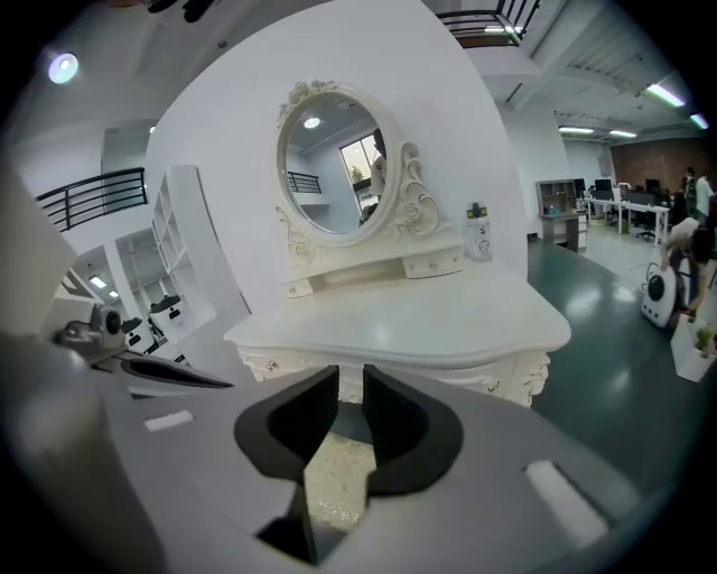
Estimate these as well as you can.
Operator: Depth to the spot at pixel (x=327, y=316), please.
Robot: 18.2 in
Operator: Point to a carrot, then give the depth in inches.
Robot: not found
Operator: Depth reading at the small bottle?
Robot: 16.5 in
